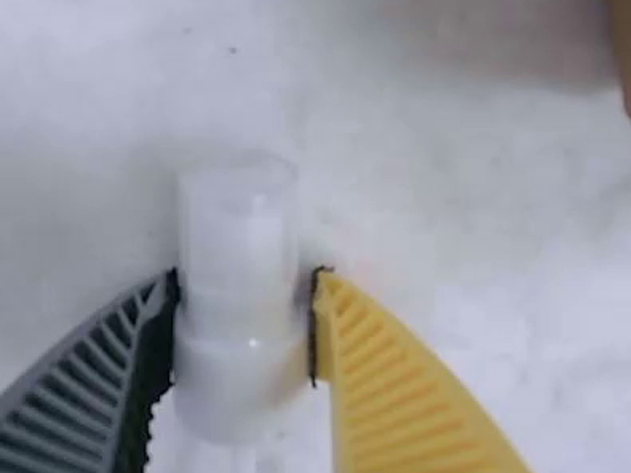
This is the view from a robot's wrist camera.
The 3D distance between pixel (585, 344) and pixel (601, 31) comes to 63 mm.
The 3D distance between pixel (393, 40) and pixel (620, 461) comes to 108 mm.
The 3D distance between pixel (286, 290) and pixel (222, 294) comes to 11 mm.
